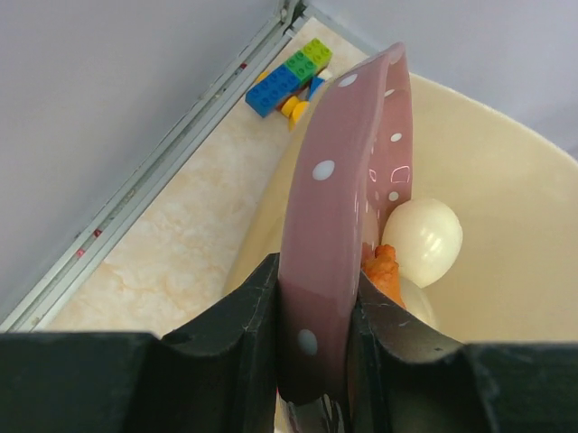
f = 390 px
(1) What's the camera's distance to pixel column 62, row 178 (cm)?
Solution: Looks like 37.1 centimetres.
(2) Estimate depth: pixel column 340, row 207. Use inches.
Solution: The camera is 4.1 inches from pixel column 340, row 207.
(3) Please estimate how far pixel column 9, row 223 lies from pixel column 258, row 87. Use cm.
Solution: roughly 29.1 centimetres
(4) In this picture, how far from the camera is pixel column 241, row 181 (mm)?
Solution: It's roughly 484 millimetres from the lens.
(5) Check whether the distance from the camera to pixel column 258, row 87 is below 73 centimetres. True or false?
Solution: true
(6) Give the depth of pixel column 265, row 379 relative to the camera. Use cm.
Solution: The depth is 9.0 centimetres.
